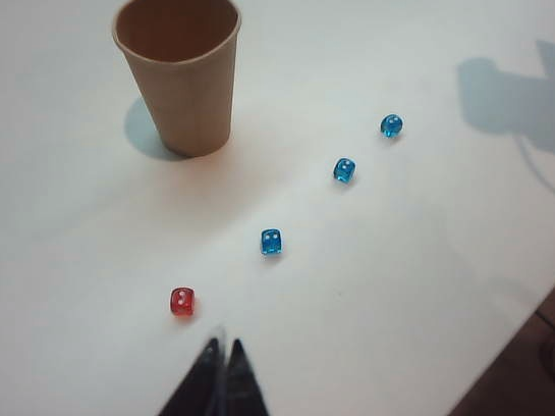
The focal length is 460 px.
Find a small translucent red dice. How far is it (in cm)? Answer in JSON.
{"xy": [181, 303], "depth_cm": 25.1}
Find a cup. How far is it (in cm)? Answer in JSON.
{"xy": [174, 33], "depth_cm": 30.3}
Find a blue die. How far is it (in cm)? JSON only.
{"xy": [272, 243], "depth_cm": 27.5}
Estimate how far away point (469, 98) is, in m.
0.368
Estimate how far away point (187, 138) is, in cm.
30.8
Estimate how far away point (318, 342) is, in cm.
25.0
